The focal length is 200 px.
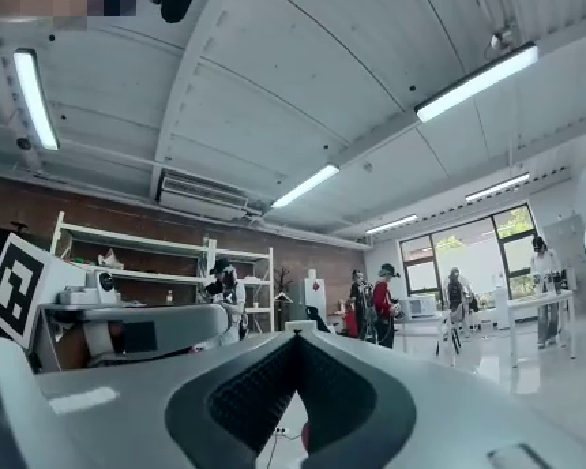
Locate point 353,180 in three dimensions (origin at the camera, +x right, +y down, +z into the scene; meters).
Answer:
(0.960, -0.860, 3.136)

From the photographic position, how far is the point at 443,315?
220.5 cm

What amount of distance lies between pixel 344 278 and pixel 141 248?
452.2 cm

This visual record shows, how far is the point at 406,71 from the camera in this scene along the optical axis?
4.436ft

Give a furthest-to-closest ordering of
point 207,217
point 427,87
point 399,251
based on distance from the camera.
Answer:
1. point 399,251
2. point 207,217
3. point 427,87

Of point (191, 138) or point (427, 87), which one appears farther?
point (191, 138)

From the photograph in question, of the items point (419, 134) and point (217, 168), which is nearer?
point (419, 134)

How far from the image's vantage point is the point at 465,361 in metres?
2.33

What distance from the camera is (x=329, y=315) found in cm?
463.6

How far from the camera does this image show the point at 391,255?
18.039ft

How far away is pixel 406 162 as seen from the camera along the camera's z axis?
2.66 metres

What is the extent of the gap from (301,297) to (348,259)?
2409mm

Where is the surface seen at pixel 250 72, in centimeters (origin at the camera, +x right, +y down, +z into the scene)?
(-36.7, -132.3, 142.9)

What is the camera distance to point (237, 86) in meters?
1.54

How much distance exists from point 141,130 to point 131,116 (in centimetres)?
20.1

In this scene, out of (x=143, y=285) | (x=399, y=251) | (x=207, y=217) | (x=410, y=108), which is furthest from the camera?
(x=399, y=251)

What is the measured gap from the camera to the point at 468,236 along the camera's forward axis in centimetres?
418.8

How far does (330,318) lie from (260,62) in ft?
15.45

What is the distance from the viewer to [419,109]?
1.35 metres

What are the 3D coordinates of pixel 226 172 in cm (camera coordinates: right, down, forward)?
(-93.2, -86.7, 277.6)

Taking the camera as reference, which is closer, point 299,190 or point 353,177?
point 299,190

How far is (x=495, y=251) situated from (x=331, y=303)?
4.19 m

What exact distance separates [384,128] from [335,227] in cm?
309.3
